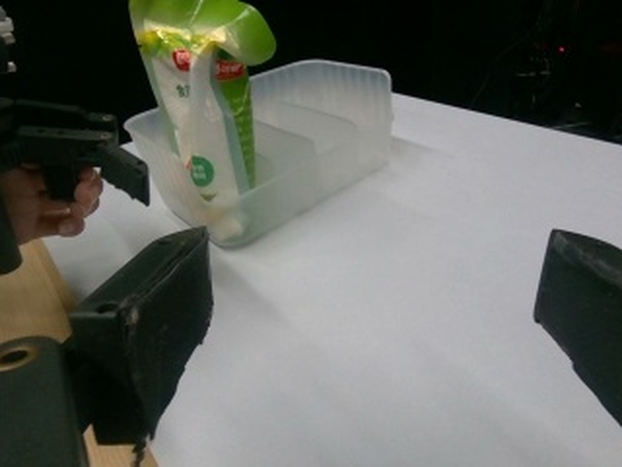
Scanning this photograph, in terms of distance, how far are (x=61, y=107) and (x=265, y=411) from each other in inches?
8.80

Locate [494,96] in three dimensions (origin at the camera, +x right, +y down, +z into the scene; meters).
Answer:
(0.704, -0.525, 1.579)

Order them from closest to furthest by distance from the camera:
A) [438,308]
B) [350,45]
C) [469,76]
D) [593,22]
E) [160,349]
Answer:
[160,349]
[438,308]
[350,45]
[469,76]
[593,22]

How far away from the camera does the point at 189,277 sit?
0.268ft

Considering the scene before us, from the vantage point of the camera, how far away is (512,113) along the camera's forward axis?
169.8 cm

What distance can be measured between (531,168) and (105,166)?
14.91 inches

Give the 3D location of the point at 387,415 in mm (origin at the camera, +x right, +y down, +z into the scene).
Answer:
(41, 98, 224)

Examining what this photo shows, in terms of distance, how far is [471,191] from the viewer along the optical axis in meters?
0.392

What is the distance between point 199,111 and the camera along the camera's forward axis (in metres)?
0.319

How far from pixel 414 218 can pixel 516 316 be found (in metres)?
0.128

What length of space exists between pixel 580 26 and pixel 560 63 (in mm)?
170

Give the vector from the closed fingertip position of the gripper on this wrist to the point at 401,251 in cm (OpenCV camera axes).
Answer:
(5.8, 0.8, 22.2)

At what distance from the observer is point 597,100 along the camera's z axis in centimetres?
187.0

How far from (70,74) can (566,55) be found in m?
1.940

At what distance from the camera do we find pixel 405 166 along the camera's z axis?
448 millimetres

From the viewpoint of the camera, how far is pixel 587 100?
1.912m

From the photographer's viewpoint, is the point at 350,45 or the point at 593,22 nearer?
the point at 350,45

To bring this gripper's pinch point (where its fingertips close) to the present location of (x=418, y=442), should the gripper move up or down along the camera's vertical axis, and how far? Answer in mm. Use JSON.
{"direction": "down", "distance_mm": 99}

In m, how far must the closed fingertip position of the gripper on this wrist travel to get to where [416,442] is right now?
0.145

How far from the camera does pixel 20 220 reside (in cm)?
29.0

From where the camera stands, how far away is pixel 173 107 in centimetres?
38.2

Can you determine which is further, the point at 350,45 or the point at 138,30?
the point at 350,45

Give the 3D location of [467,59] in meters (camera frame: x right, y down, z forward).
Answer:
(0.579, -0.643, 1.528)

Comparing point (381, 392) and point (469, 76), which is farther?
point (469, 76)

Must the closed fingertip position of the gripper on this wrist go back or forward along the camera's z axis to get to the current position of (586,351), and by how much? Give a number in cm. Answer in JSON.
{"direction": "back", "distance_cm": 3.4}

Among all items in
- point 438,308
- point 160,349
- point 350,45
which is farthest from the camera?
point 350,45

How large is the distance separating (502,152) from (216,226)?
313 millimetres
